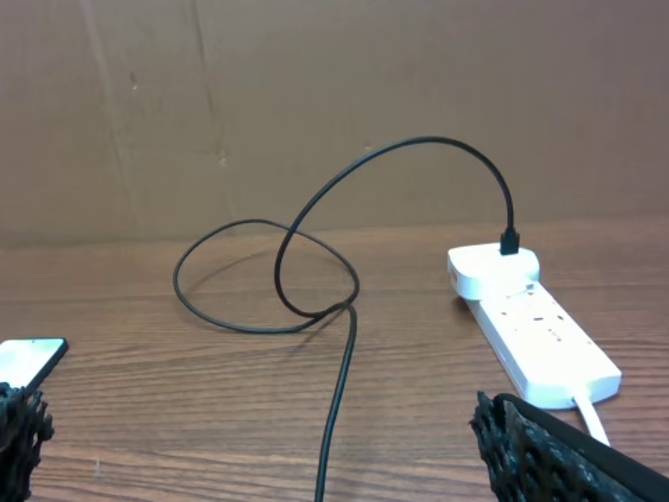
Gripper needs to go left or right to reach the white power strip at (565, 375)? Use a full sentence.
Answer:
Aligning the TCP with the white power strip requires a shift to the right.
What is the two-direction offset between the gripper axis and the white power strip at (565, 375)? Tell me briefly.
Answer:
You'd move 20.1 centimetres right and 13.4 centimetres down.
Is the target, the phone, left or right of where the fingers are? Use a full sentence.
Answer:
Relative to the end effector, the phone falls on the left.
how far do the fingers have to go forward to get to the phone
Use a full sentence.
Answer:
The gripper's remaining advance to be level with the phone is 26.3 centimetres.
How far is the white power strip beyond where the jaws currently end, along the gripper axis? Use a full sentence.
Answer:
The along-axis distance from the fingertips to the white power strip works out to 17.1 centimetres.
